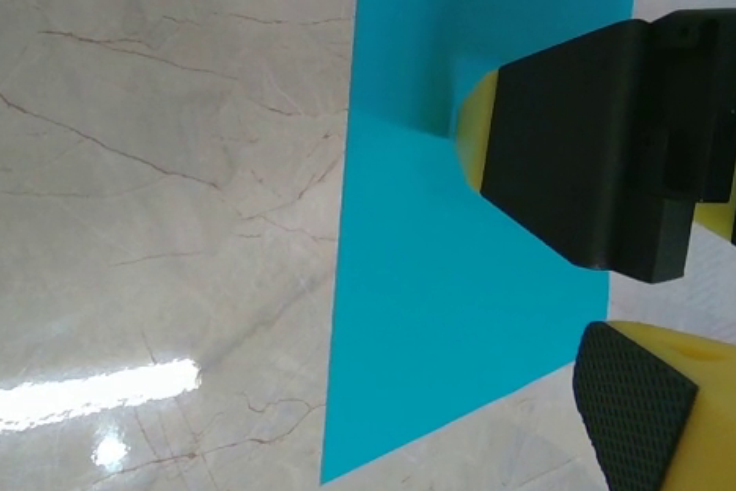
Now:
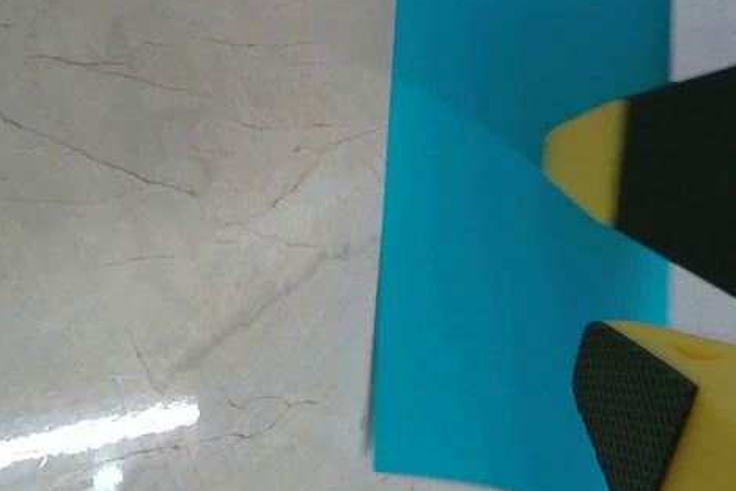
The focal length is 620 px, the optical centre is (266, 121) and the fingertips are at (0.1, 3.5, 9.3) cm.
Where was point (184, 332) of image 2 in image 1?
[202, 334]
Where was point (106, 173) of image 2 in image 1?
[120, 163]
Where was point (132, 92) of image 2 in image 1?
[150, 72]
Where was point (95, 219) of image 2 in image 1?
[107, 214]
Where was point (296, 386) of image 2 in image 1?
[318, 387]
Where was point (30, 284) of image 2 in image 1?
[37, 285]
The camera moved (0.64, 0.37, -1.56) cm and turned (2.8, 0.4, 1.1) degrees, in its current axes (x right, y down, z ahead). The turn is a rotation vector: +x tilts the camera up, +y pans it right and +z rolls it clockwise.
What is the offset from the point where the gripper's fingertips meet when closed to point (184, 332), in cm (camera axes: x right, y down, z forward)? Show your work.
Match in image 1: (202, 334)
Lens distortion: small
With the camera's turn undone = (202, 334) rotated by (-2.8, -0.4, -1.1) degrees = (201, 370)
Disparity in y = 370 - 332 = 38 px
Pixels from centre = 370 - 121 = 249 px
Depth = (focal length * move down - pixels from centre * move ahead) / disparity = (620 * 0.37 - 249 * (-1.56)) / 38 = (229.4 - (-388.44)) / 38 = 617.84 / 38 = 16.3 cm
Right of the camera = (x - centre x) * depth / focal length = (184 - 266) * 16.3 / 620 = -2.2 cm
Down from the camera = (y - centre y) * depth / focal length = (332 - 121) * 16.3 / 620 = 5.5 cm
From the fingertips = (right, down, depth) - fingertips = (-2.2, 5.5, 16.3) - (0.1, 3.5, 9.3) = (-2.3, 2.0, 7.0) cm
Would closing now pinch that exact spot? no
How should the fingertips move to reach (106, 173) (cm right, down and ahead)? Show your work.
Match in image 1: (120, 163)
Lens distortion: small
With the camera's turn undone = (120, 163) rotated by (-2.8, -0.4, -1.1) degrees = (116, 197)
Disparity in y = 197 - 173 = 24 px
Pixels from centre = 197 - 121 = 76 px
Depth = (focal length * move down - pixels from centre * move ahead) / disparity = (620 * 0.37 - 76 * (-1.56)) / 24 = (229.4 - (-118.56)) / 24 = 347.96 / 24 = 14.5 cm
Right of the camera = (x - centre x) * depth / focal length = (106 - 266) * 14.5 / 620 = -3.7 cm
Down from the camera = (y - centre y) * depth / focal length = (173 - 121) * 14.5 / 620 = 1.2 cm
From the fingertips = (right, down, depth) - fingertips = (-3.7, 1.2, 14.5) - (0.1, 3.5, 9.3) = (-3.8, -2.3, 5.2) cm
Would closing now pinch that exact spot? no
